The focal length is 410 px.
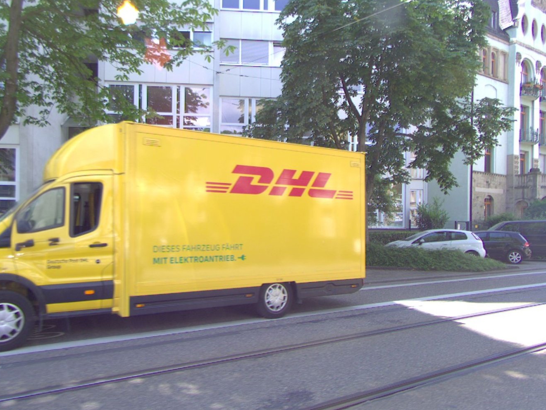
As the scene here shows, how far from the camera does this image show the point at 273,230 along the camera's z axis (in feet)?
21.8

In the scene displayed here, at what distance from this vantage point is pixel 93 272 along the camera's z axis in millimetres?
5034

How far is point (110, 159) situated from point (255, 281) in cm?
282

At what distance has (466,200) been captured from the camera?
102 feet

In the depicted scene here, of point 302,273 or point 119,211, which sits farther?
point 302,273

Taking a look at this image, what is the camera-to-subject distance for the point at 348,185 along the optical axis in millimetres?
7641

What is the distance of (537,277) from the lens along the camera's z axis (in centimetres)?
1298

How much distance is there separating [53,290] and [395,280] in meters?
9.24

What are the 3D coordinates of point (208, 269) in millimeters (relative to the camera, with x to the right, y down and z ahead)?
(-959, 911, 5920)

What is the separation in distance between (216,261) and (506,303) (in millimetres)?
5871

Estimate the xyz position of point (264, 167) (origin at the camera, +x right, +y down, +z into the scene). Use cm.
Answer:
(-16, -58, 663)

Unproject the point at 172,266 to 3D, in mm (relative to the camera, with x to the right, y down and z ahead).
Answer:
(-1421, 825, 5568)

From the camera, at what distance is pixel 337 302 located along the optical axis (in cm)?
807

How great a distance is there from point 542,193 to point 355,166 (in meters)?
33.0

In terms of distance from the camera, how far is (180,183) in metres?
5.73

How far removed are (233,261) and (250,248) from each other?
37cm

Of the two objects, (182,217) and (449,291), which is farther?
(449,291)

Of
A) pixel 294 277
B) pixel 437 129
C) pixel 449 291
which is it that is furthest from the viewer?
pixel 437 129

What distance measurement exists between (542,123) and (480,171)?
390 inches

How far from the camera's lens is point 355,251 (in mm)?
7729

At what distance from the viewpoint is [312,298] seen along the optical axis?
8.47 meters

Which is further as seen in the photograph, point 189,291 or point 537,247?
point 537,247

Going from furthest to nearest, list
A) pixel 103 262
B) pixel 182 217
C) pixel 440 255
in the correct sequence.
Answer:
pixel 440 255 > pixel 182 217 > pixel 103 262
